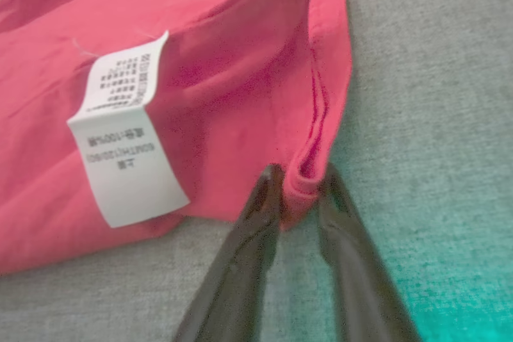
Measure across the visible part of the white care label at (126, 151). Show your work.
Physical size: about 5.4 cm
Edges: (114, 52), (135, 222)
Size in pixels = sqrt((135 - 114)^2 + (222 - 52)^2) = 171 px
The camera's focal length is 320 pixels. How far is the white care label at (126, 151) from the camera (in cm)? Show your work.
Distance from the camera = focal length * physical size / size in pixels = 320 * 5.4 / 171 = 10.1 cm
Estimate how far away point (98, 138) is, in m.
0.088
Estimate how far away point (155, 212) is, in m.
0.097
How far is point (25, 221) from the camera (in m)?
0.108
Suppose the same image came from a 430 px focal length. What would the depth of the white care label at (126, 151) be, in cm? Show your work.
Distance from the camera = focal length * physical size / size in pixels = 430 * 5.4 / 171 = 13.6 cm
